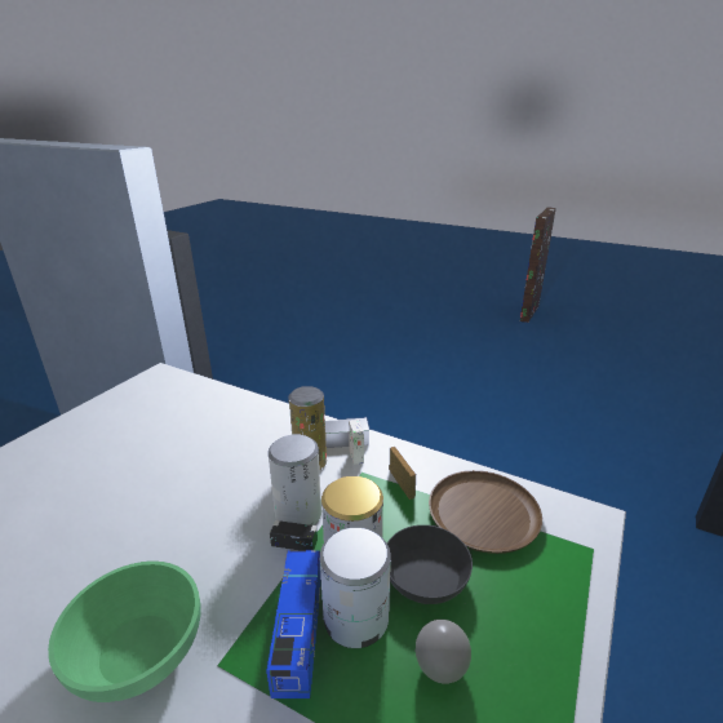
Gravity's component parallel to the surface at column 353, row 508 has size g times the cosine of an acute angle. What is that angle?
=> Approximately 89°
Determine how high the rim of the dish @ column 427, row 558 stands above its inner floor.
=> Approximately 2.8 centimeters
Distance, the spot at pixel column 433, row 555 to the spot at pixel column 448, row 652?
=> Approximately 16.2 centimeters
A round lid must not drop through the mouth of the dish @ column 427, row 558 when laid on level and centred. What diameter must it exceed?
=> Approximately 10.5 centimeters
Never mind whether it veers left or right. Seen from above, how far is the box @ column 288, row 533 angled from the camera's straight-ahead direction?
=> Approximately 80°
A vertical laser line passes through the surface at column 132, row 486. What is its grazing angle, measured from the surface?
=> Approximately 90°
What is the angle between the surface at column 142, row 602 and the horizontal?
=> Approximately 42°
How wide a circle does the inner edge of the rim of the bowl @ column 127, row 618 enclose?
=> Approximately 13.3 centimeters
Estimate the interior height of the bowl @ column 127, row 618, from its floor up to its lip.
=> Approximately 5.1 centimeters
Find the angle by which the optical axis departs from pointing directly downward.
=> Approximately 62°
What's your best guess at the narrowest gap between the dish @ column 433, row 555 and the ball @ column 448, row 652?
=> Approximately 2.9 centimeters
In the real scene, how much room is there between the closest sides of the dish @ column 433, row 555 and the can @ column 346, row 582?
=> Approximately 1.2 centimeters
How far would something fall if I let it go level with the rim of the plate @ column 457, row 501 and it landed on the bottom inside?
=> Approximately 1.1 centimeters
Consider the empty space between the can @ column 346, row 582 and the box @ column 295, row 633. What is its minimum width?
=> Approximately 0.7 centimeters
